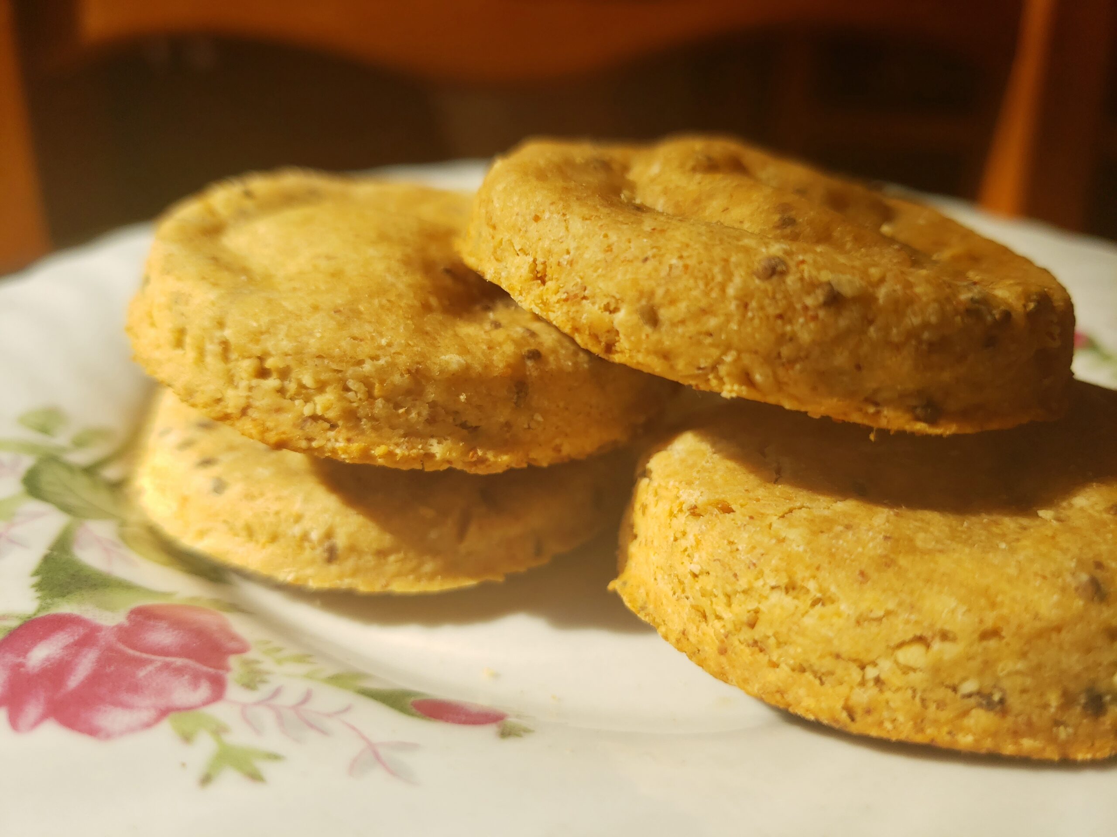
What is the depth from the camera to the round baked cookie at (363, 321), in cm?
11.2
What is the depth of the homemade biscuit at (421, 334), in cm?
11.2
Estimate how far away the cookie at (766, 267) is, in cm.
10.3
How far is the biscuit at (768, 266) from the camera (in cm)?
10.3
